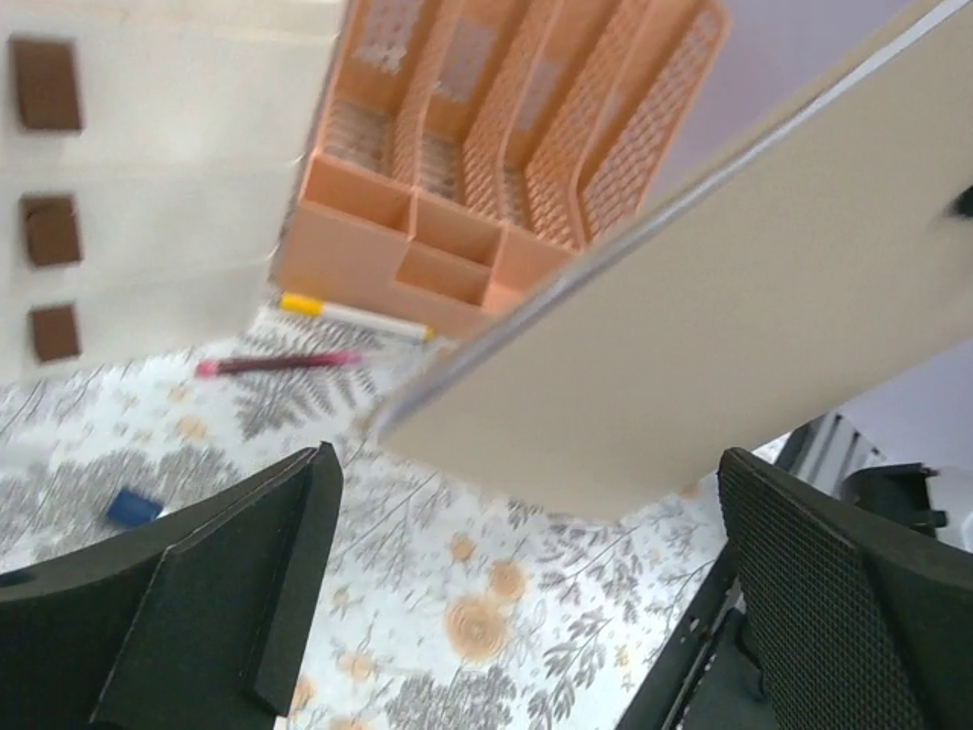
Query: If the camera focused exactly on the yellow-ended marker at pixel <301, 304>, would the beige folder at pixel <798, 277> be blurred because it lies behind the focus or in front of the focus?
Result: In front of the focus
Query: Sweeping the beige folder at pixel <798, 277> farther from the yellow-ended marker at pixel <301, 304>: fingers go on which side of the beige folder at pixel <798, 277>, right or left, in the camera view?
Result: Left
Query: If this photo were mirrored horizontally, which would appear on the left, the yellow-ended marker at pixel <301, 304> or the beige folder at pixel <798, 277>?
Result: The beige folder
